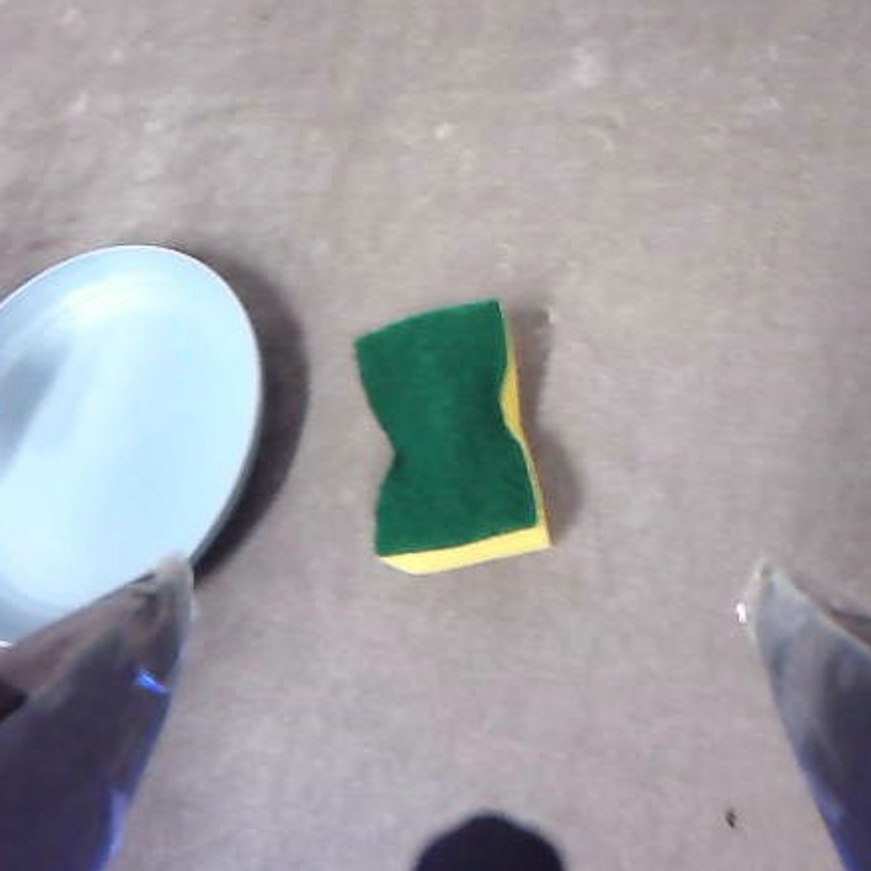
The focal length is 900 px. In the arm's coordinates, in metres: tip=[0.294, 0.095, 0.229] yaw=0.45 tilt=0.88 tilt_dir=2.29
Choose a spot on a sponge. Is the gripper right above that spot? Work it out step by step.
Sponge: at (462, 502)
Where the gripper would land: (655, 749)
Offset right in the image ~ -0.060 m
Offset up in the image ~ 0.085 m
Image right, in the arm's axes = (cos(yaw), sin(yaw)) = (cos(0.45), sin(0.45)) = (0.900, 0.435)
Image up, in the arm's axes = (-sin(yaw), cos(yaw)) = (-0.435, 0.900)
Move = offset right * image right + offset up * image up = -0.060 * (0.900, 0.435) + 0.085 * (-0.435, 0.900) = (-0.091, 0.050) m
Goal = tip + move = (0.294, 0.095) + (-0.091, 0.050) = (0.203, 0.145) m
Distance to move = sqrt((-0.091)**2 + 0.050**2) = 0.104 m
Lined up (within 0.02 m)? 0.104 >= 0.02, so no
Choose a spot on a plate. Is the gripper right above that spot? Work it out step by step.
Plate: at (114, 368)
Where the gripper would land: (655, 749)
Offset right in the image ~ -0.258 m
Offset up in the image ~ 0.187 m
Image right, in the arm's axes = (cos(yaw), sin(yaw)) = (cos(0.45), sin(0.45)) = (0.900, 0.435)
Image up, in the arm's axes = (-sin(yaw), cos(yaw)) = (-0.435, 0.900)
Move = offset right * image right + offset up * image up = -0.258 * (0.900, 0.435) + 0.187 * (-0.435, 0.900) = (-0.314, 0.056) m
Goal = tip + move = (0.294, 0.095) + (-0.314, 0.056) = (-0.020, 0.151) m
Distance to move = sqrt((-0.314)**2 + 0.056**2) = 0.319 m
Lined up (within 0.02 m)? 0.319 >= 0.02, so no
